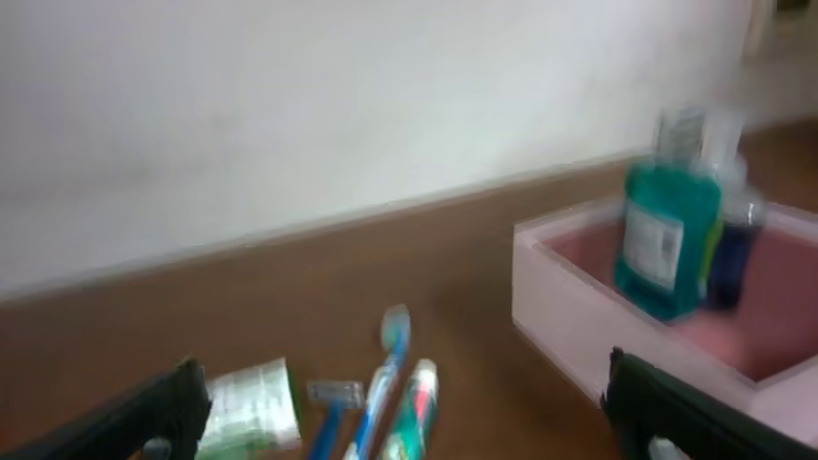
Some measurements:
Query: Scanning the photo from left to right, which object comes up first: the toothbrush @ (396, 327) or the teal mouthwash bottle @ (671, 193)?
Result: the toothbrush
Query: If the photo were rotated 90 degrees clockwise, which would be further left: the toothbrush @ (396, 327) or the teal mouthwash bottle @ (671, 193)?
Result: the toothbrush
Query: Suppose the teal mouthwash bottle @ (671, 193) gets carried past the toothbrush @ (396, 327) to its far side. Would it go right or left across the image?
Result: left
